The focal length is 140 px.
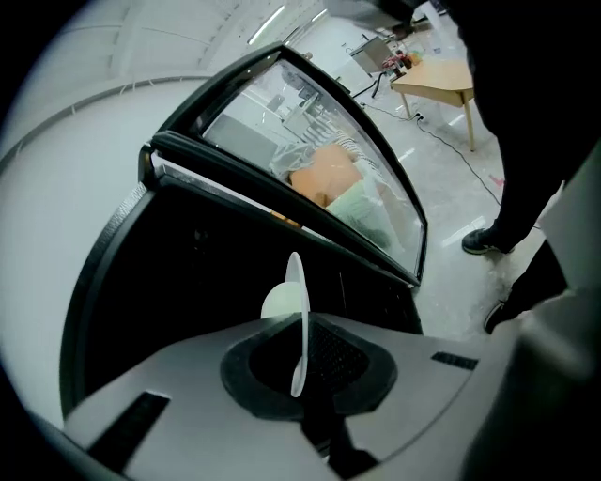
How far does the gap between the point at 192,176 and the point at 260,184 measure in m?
0.09

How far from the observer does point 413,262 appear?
0.62 meters

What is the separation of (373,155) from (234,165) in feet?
1.39

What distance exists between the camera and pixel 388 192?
45.4 centimetres

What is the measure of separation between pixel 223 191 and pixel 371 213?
0.44 metres

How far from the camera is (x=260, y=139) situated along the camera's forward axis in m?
0.20

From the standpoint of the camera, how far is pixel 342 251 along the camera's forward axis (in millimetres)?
313

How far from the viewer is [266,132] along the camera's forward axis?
20.7 centimetres

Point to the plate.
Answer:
(298, 301)

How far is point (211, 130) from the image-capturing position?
0.15 m

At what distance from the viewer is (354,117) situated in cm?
29.3

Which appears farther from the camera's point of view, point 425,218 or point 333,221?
point 425,218

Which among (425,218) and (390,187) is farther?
(425,218)

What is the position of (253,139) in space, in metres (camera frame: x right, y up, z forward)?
(-0.079, 0.163, 0.192)

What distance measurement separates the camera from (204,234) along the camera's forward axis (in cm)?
19.1

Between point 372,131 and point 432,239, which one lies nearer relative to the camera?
point 372,131

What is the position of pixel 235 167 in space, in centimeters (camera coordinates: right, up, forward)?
(-7.9, 8.7, 14.8)

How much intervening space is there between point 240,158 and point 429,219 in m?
0.97
